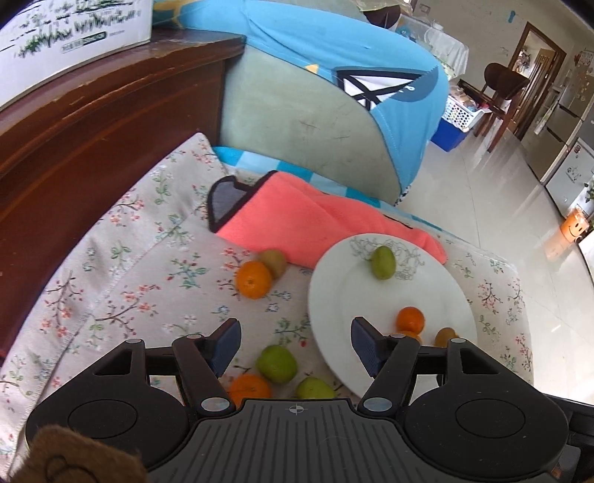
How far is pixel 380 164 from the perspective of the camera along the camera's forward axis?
375 millimetres

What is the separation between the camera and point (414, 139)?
1.088 ft

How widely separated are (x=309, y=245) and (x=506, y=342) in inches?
11.92

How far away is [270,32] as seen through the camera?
280 mm

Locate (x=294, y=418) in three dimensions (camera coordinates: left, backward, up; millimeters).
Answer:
(1, -53, -35)

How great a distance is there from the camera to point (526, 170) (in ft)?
6.82

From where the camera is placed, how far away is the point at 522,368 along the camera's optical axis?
26.6 centimetres

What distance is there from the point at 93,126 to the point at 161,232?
13.7cm

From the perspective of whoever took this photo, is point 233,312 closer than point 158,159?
Yes

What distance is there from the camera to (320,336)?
0.23 metres

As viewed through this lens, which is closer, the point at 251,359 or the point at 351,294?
the point at 251,359

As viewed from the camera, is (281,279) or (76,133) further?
(281,279)

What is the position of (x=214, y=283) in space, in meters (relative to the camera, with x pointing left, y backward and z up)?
(0.079, -0.256, -0.025)

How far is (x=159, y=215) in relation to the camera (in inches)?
10.74

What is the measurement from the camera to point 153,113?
0.24m

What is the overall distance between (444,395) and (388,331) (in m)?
0.21

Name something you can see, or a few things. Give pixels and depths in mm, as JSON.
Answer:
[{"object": "brown kiwi", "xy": [273, 261], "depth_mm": 262}, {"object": "floral cushion", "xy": [123, 268], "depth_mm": 240}, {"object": "green fruit", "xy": [276, 363], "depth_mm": 199}, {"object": "orange", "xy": [253, 279], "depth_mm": 241}, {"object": "pink cloth", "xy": [316, 219], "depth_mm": 303}]

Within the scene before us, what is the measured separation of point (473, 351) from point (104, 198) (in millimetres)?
316
